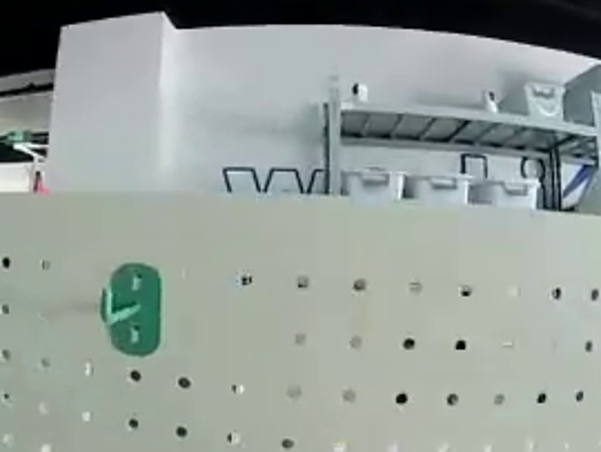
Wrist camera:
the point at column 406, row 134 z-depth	259.8 cm.
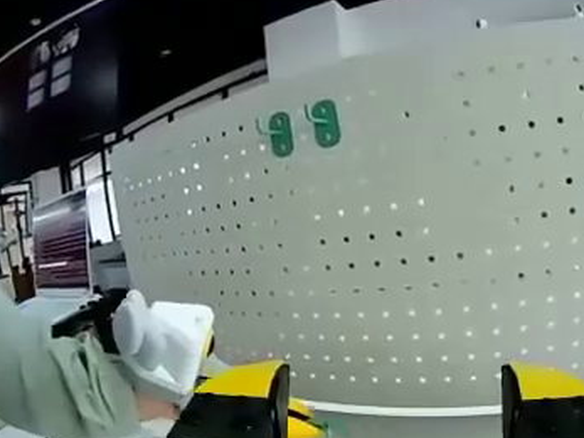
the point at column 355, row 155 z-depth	31.4 cm.
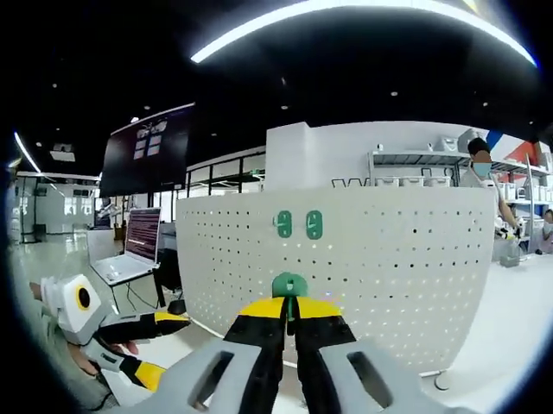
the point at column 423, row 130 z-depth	201.3 cm.
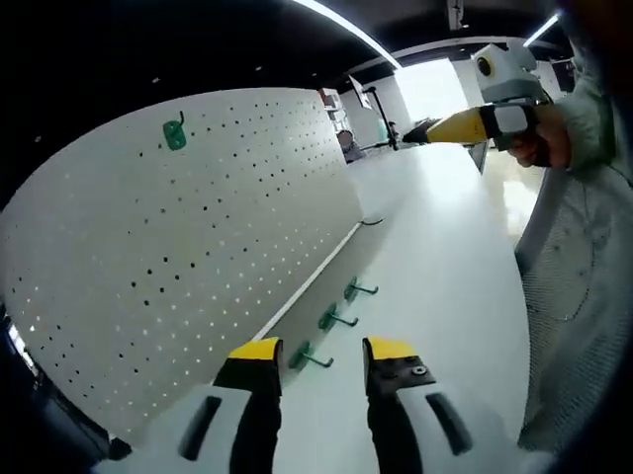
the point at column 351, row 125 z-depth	470.4 cm.
